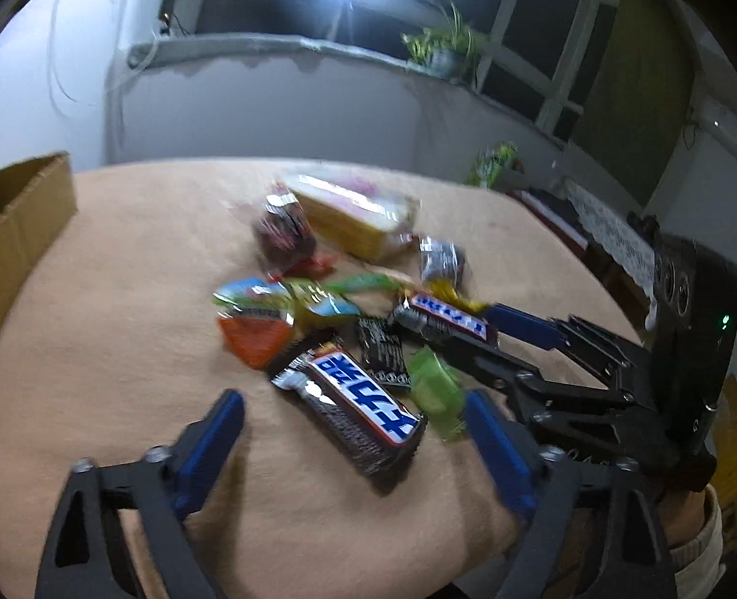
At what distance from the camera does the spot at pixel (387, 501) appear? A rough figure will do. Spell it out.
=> Four inches
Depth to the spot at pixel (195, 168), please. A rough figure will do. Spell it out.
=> Eleven inches
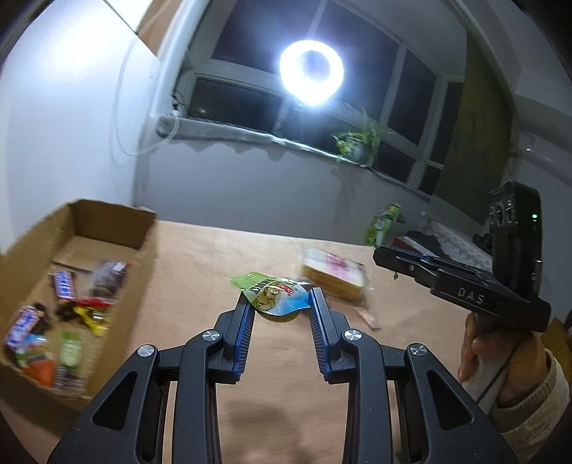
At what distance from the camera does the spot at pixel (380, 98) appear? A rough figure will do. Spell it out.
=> Fifty-nine inches
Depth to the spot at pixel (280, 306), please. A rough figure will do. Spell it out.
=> Four inches
